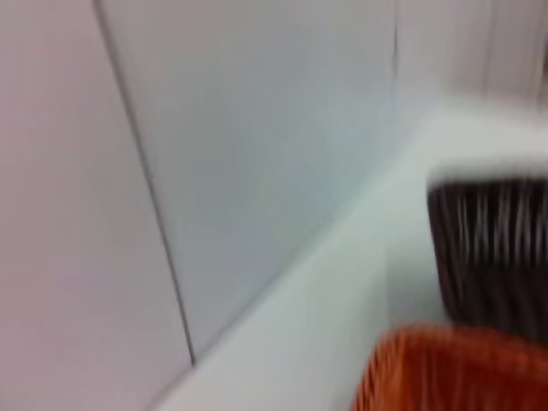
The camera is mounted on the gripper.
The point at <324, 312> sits 51.3 cm from the camera.
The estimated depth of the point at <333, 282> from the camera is 54.6 cm.
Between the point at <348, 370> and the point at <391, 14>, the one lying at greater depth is the point at <391, 14>.
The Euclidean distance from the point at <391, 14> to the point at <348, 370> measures 38.3 cm.
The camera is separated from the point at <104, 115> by 30.9 cm.
